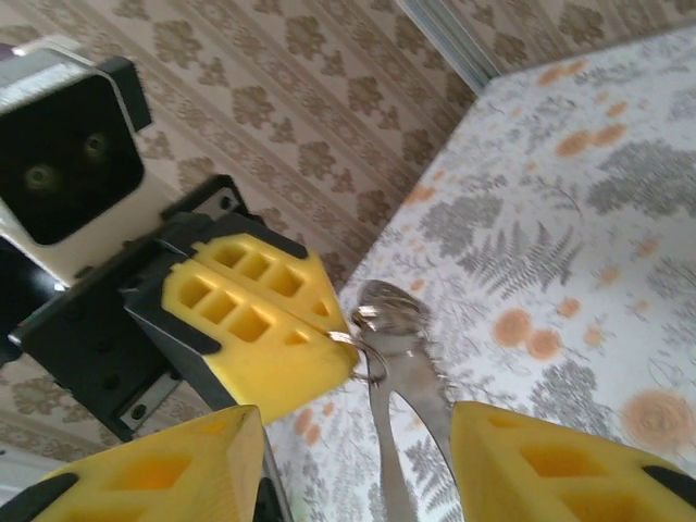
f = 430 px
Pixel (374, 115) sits 0.753 metres from the camera.
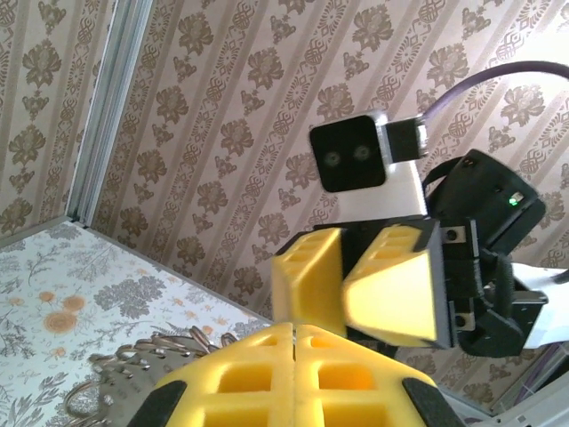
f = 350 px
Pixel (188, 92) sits 0.654 metres from the camera.
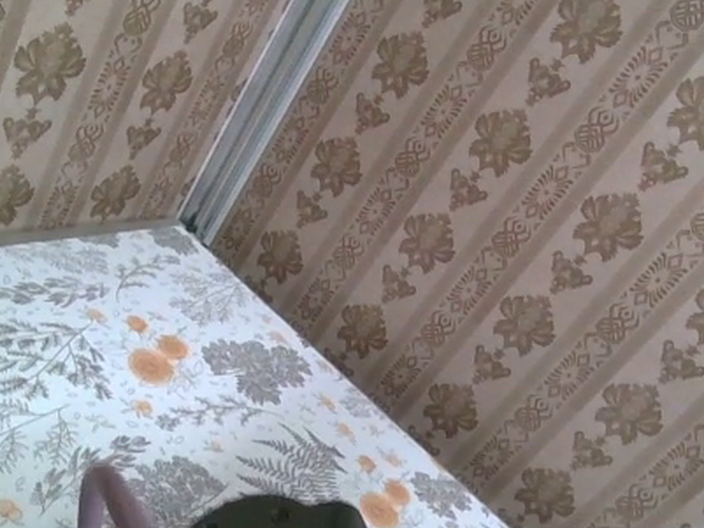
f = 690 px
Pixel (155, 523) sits 0.460 metres from the camera.
